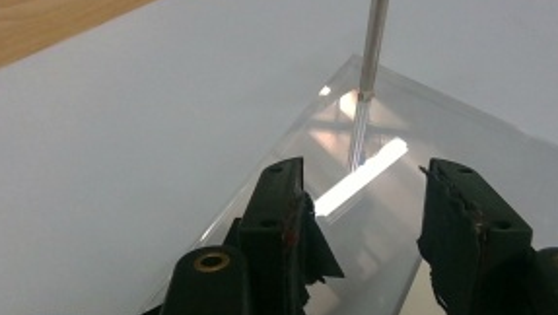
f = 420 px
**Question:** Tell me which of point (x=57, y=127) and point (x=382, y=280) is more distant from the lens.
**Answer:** Farther: point (x=57, y=127)

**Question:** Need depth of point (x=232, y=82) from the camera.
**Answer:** The depth is 7.6 in.

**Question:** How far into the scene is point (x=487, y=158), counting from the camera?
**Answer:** Roughly 6.3 in from the viewpoint.

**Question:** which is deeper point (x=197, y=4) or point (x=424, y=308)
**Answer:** Point (x=197, y=4) sits farther back.

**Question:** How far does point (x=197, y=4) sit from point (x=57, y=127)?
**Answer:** Around 3.6 in.

